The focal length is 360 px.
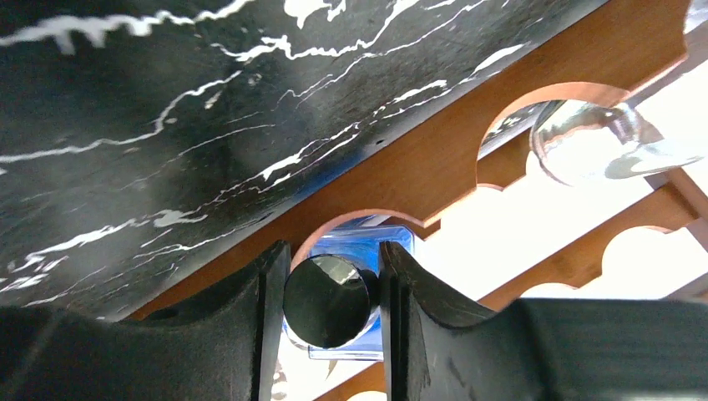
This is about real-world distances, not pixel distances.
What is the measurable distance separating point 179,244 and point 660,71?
20.5cm

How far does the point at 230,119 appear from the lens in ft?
0.286

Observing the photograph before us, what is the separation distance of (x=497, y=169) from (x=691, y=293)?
205mm

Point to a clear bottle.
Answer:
[584, 142]

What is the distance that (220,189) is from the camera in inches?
4.62

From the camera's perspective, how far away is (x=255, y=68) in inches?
3.02

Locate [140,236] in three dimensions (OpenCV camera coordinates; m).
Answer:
(-0.068, 0.010, 0.114)

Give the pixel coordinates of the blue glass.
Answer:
(359, 242)

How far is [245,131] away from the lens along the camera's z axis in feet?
0.314

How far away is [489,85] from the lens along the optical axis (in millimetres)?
162

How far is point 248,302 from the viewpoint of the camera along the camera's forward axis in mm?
85

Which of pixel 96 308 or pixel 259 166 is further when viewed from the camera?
pixel 96 308

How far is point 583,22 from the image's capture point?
0.512ft

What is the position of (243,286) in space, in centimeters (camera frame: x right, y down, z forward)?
(-2.8, 2.1, 9.0)

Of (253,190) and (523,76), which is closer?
(253,190)

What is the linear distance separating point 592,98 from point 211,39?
0.547 feet

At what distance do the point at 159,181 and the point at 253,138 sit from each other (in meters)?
0.027

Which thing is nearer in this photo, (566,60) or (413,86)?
(413,86)

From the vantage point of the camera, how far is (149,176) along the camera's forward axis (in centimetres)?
8.9
